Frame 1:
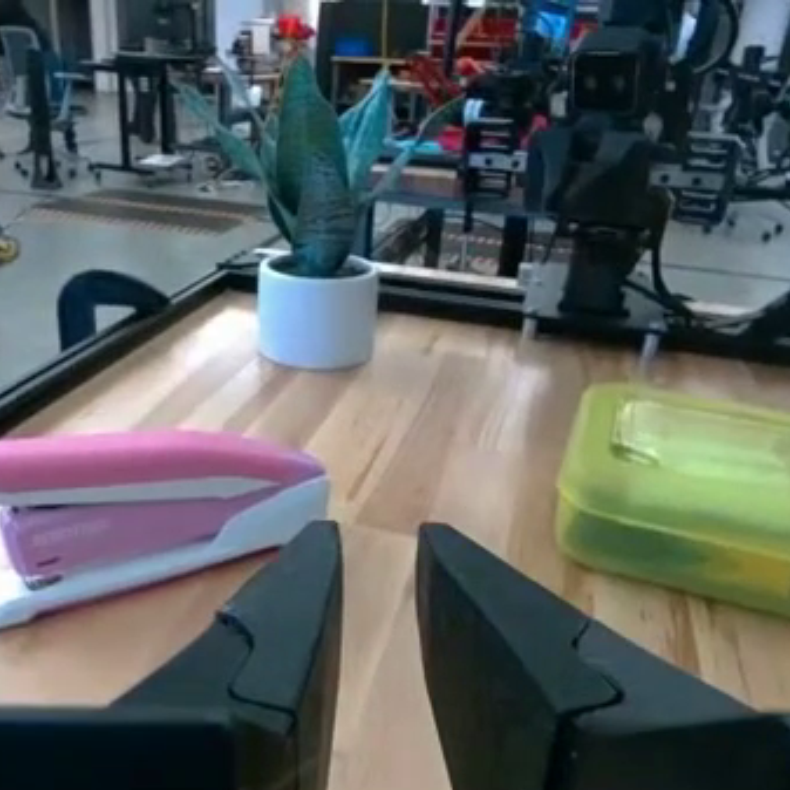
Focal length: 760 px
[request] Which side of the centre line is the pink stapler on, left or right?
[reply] left
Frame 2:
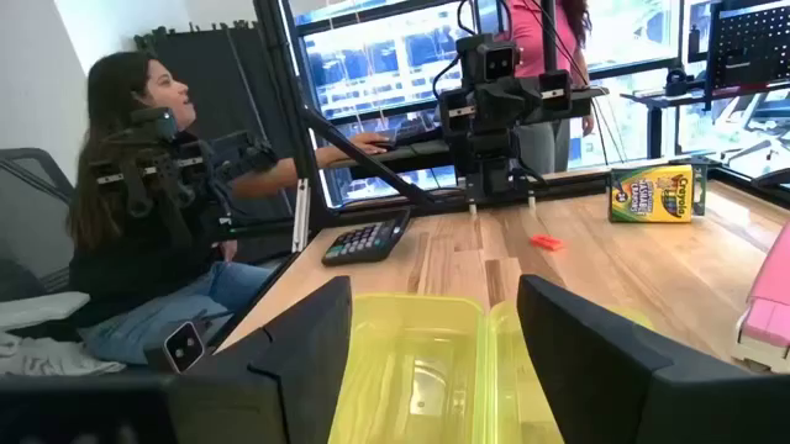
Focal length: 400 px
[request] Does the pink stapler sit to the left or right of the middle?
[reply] right
